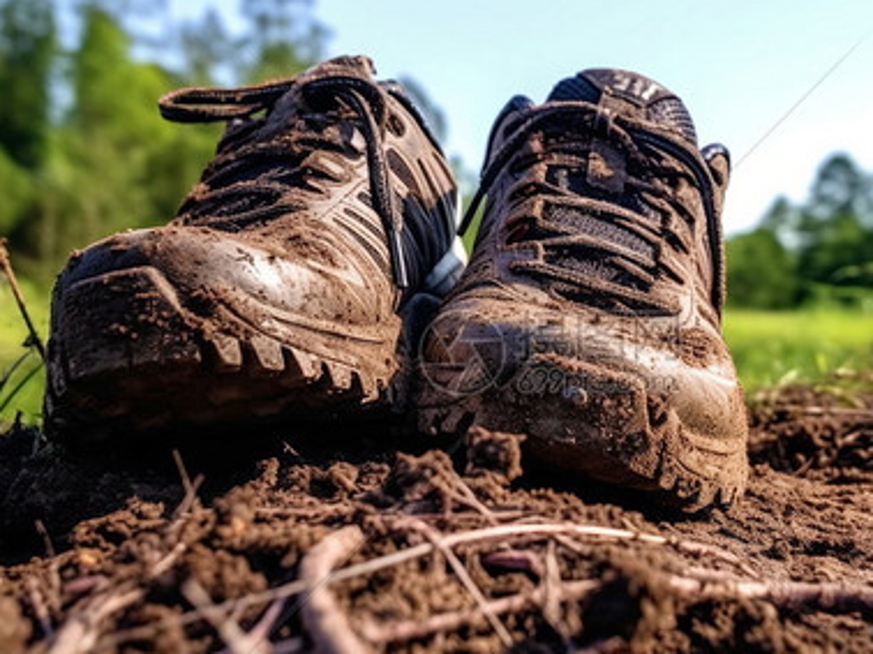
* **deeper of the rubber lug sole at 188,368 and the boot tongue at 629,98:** The boot tongue.
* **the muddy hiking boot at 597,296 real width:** 97 millimetres.
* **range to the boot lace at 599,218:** 335 millimetres.
